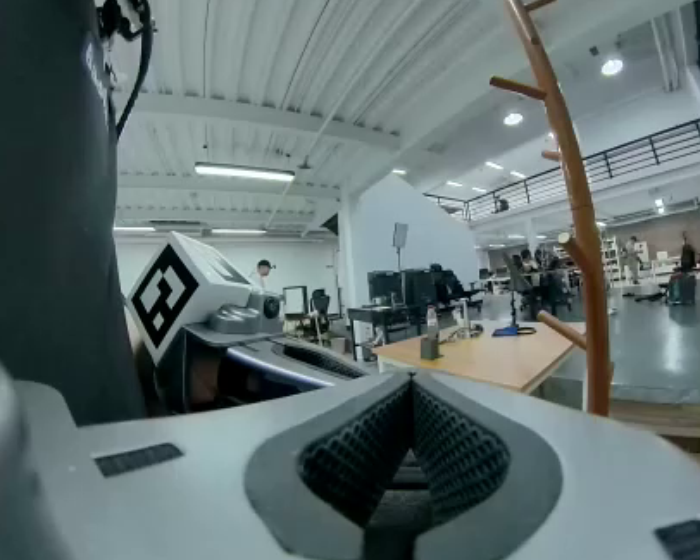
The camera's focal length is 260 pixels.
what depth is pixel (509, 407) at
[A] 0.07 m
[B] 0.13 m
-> A
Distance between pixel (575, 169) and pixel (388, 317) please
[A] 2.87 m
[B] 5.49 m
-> A
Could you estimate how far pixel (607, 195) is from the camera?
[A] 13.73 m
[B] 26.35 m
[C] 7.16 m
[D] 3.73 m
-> D
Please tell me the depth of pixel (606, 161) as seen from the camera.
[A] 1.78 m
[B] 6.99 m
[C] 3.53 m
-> C
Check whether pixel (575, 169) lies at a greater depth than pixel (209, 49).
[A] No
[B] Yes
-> A
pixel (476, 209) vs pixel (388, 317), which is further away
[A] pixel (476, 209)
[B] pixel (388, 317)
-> A
